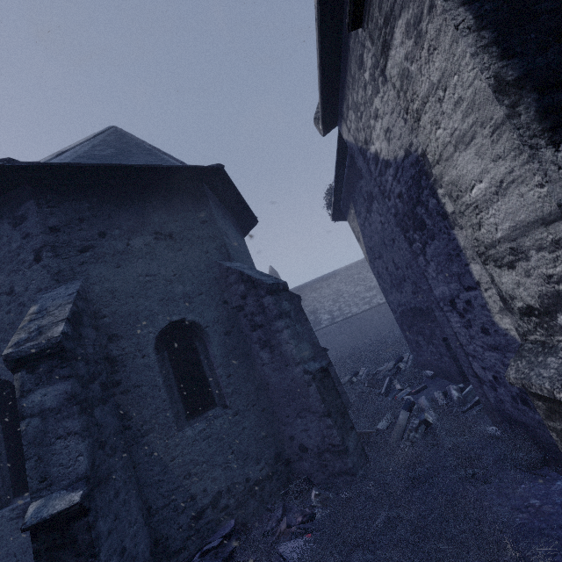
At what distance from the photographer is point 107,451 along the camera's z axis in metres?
3.82

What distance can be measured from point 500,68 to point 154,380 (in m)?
5.60

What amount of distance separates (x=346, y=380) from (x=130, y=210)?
963 cm

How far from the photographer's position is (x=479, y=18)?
1.21 m

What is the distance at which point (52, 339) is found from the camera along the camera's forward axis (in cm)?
362

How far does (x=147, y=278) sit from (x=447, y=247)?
17.3 feet

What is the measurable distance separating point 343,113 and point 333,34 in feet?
5.00

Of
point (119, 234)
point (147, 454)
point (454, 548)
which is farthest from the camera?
point (119, 234)

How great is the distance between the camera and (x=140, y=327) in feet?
17.0

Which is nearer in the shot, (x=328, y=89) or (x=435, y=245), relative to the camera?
(x=435, y=245)

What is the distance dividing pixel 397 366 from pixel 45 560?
10.1 meters

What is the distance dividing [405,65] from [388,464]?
5485mm

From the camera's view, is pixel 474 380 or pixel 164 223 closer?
pixel 474 380

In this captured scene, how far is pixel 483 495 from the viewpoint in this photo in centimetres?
366

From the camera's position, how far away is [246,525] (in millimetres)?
4742

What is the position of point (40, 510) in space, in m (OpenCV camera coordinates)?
(-2.59, 2.48, 3.03)

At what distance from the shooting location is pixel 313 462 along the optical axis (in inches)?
206

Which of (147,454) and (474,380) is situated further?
(474,380)

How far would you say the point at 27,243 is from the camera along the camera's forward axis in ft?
16.5

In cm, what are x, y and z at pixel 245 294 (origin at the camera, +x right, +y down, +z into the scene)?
(-75, 29, 592)

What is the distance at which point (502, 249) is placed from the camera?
144 cm

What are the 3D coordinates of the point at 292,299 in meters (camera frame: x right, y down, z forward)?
(0.38, 0.58, 9.02)

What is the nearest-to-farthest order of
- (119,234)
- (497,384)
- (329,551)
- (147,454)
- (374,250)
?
1. (329,551)
2. (497,384)
3. (147,454)
4. (119,234)
5. (374,250)
